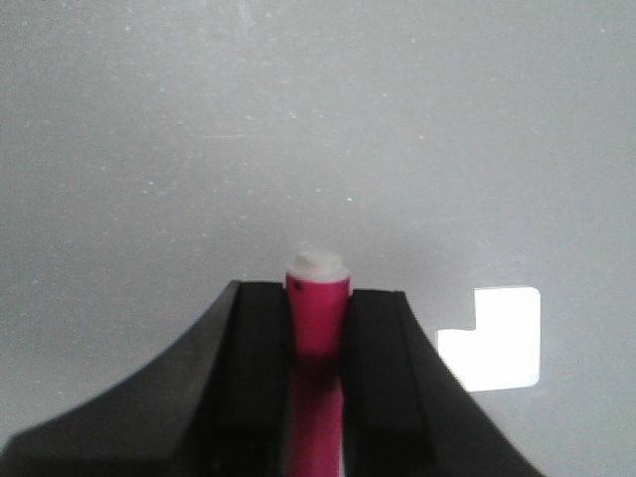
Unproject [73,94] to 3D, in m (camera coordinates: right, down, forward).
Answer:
(-0.076, -0.037, 0.151)

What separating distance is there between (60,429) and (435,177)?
130 mm

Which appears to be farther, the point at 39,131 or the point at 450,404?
the point at 39,131

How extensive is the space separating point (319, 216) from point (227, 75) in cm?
5.4

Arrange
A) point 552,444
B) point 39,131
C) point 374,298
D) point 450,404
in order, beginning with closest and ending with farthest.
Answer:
point 450,404, point 374,298, point 39,131, point 552,444

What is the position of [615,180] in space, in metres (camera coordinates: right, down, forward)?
(0.102, -0.012, 0.170)

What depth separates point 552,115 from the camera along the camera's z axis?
165 mm

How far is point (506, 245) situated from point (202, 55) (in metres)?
0.119

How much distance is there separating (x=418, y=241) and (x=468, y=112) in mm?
46

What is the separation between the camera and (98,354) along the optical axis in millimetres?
162

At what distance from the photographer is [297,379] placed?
111mm

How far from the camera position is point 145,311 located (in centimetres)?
16.1

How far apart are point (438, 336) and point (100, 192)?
0.400ft

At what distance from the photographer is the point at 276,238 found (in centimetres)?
16.2

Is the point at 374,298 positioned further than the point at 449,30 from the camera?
No

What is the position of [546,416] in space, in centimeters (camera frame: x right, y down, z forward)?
(8.2, 7.2, 17.7)

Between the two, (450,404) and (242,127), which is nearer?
(450,404)

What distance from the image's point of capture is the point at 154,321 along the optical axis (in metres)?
0.162

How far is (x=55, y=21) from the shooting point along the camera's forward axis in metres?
0.148

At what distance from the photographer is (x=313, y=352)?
0.110m

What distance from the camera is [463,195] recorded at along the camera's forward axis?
0.543 feet

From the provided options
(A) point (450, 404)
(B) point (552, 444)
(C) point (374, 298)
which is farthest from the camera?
(B) point (552, 444)

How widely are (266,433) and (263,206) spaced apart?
94 millimetres
